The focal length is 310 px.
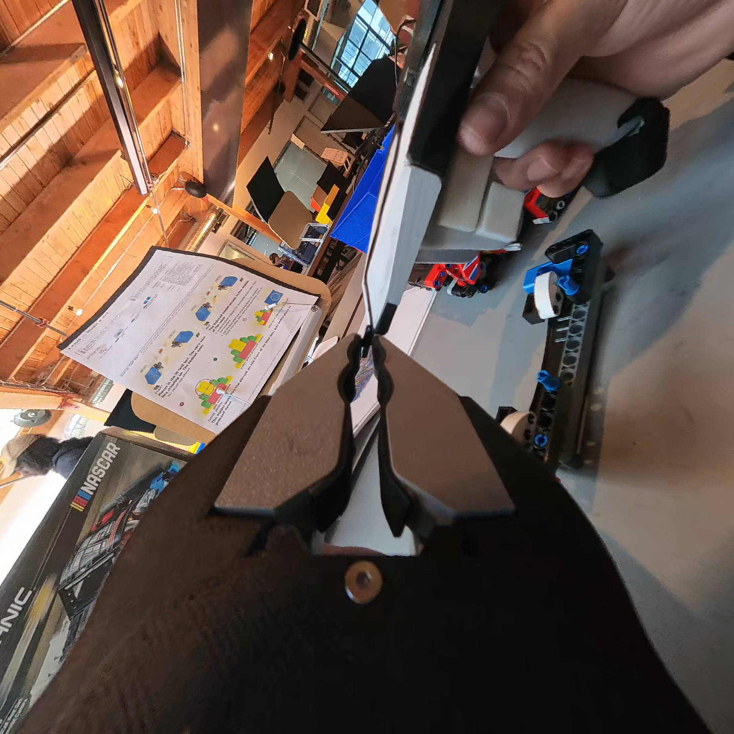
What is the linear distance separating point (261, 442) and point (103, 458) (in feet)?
1.678

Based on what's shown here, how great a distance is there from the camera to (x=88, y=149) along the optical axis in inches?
146.41

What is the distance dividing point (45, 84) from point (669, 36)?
4.417 m

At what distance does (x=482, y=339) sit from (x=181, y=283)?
59.9 centimetres

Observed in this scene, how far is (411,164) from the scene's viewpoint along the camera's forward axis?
4.32 inches

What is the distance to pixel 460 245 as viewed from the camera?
0.437 ft

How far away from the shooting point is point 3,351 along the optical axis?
4.043 metres

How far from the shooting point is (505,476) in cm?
7.1

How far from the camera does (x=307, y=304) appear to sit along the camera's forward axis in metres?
0.550

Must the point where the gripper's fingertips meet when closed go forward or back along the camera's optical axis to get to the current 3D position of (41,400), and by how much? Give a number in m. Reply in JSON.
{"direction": "forward", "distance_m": 4.336}

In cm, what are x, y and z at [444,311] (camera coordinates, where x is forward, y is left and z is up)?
(29.9, -7.5, 5.4)

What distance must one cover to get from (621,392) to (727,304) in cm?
4.6

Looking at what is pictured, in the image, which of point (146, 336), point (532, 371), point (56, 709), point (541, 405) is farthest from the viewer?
point (146, 336)

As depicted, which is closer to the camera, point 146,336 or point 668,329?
point 668,329

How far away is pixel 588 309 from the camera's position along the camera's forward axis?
0.458 ft

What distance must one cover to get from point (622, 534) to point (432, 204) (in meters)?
0.139

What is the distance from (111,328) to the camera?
59.1cm

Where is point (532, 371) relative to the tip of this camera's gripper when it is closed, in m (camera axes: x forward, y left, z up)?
(0.025, -0.095, -0.018)

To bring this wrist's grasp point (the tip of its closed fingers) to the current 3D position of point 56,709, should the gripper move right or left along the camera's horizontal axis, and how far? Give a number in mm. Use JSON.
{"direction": "left", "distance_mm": 41}

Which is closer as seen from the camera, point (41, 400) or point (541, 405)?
point (541, 405)

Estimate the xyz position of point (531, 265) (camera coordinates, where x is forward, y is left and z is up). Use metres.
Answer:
(0.221, -0.118, 0.073)

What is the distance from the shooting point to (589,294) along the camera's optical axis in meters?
0.140

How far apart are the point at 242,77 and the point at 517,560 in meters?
5.895

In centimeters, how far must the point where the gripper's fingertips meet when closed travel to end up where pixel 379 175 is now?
64.7

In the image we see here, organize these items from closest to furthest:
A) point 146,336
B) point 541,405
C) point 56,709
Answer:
point 56,709 < point 541,405 < point 146,336

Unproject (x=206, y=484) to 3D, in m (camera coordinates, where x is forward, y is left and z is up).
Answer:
(0.069, 0.036, -0.026)

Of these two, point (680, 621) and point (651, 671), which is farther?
point (680, 621)
